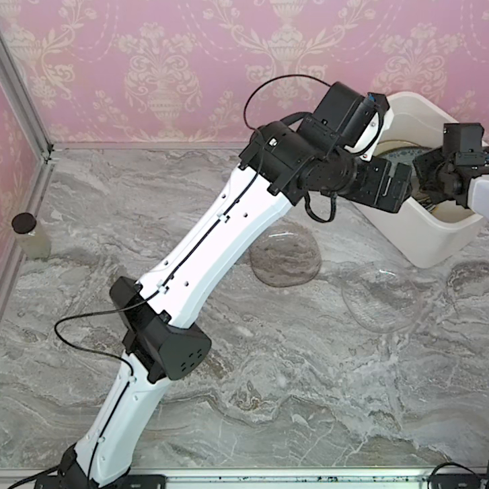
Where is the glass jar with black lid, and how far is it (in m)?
(36, 243), 0.980 m
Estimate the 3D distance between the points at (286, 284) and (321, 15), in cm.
54.1
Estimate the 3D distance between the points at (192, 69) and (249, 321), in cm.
55.4
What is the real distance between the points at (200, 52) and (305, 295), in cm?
55.3
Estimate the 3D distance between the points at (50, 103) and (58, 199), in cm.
23.5
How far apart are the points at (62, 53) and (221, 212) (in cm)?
73.6
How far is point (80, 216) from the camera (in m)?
1.106
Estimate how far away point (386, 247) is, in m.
1.049
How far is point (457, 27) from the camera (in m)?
1.025
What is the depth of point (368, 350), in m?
0.908
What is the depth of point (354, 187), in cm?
65.4
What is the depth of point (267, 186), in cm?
51.9
